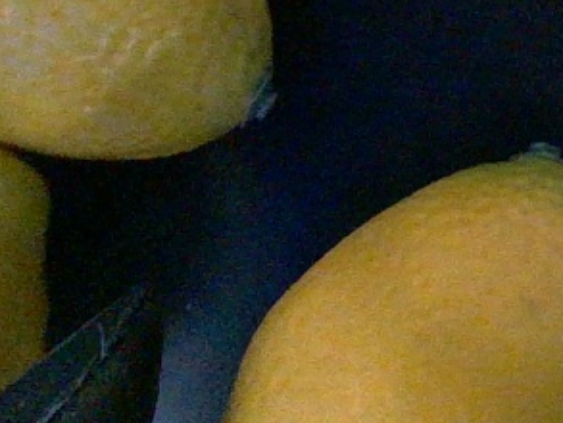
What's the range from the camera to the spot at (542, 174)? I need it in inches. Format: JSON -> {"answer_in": 3.6}
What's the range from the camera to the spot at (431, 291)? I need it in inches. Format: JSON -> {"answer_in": 3.2}
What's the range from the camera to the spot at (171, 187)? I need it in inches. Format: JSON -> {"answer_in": 5.3}
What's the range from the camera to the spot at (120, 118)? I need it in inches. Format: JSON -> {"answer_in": 4.0}
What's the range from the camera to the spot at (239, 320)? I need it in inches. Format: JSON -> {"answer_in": 5.2}
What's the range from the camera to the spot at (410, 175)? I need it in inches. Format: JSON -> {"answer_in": 5.2}
